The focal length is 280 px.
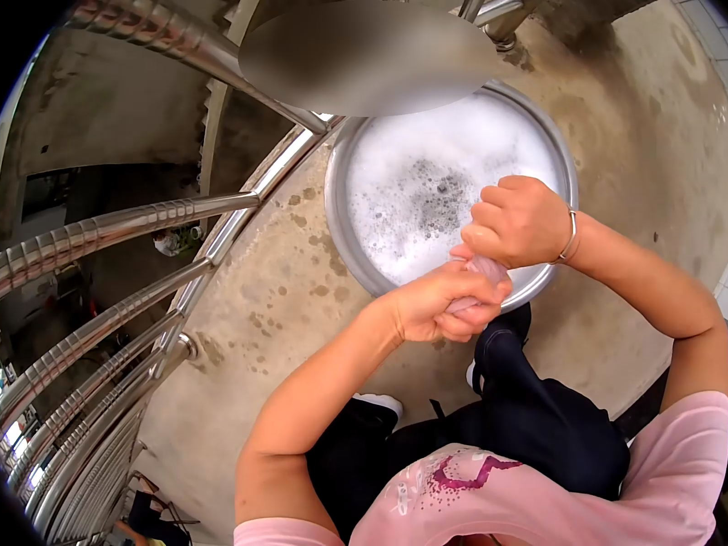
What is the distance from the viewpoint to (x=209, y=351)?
0.626 meters

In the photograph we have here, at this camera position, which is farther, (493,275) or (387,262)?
(387,262)

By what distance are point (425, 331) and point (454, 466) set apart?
0.131m

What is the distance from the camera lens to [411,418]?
62.8 cm

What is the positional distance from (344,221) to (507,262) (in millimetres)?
247

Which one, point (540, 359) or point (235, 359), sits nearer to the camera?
point (540, 359)

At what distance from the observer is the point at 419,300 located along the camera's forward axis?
24.1 cm

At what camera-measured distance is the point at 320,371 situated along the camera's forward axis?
0.832ft

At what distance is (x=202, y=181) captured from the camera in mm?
2174

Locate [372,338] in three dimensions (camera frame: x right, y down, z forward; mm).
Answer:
(8, 62, 260)

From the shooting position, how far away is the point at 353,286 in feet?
1.751

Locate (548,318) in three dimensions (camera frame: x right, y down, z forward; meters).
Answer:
(0.402, 0.096, 0.514)

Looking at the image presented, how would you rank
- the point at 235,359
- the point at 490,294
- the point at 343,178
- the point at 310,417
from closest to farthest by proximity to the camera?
the point at 490,294 → the point at 310,417 → the point at 343,178 → the point at 235,359

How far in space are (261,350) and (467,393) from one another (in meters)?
0.494

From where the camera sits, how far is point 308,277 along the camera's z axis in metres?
0.539

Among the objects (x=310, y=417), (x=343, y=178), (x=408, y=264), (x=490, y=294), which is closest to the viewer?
(x=490, y=294)

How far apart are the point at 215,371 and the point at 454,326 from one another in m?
0.669

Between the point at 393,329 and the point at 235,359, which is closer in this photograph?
the point at 393,329

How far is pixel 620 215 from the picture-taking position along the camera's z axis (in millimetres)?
412

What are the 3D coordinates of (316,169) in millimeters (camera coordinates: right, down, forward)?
(-87, -185, 474)

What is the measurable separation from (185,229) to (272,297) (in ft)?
9.080

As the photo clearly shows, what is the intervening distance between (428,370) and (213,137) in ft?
6.989

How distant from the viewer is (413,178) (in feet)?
1.295
